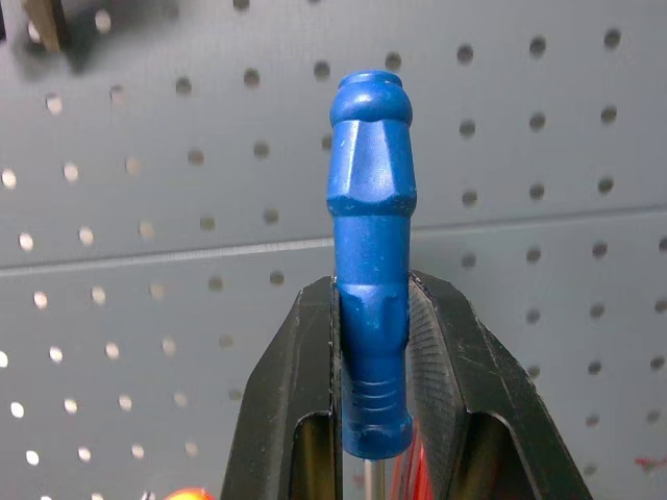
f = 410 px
What's the depth of pixel (x=492, y=401) in this frame? Seen from the camera, pixel (x=492, y=401) lies at a depth of 2.4 in.
What's the depth of pixel (x=5, y=185) in this frame? The z-distance from the camera to pixel (x=5, y=185) is 6.9 in.
Quick one: depth of pixel (x=53, y=151)? In camera coordinates, pixel (x=53, y=151) has a depth of 6.8 in.
What is the depth value of pixel (x=225, y=84)? In camera coordinates, pixel (x=225, y=84) has a depth of 6.5 in.
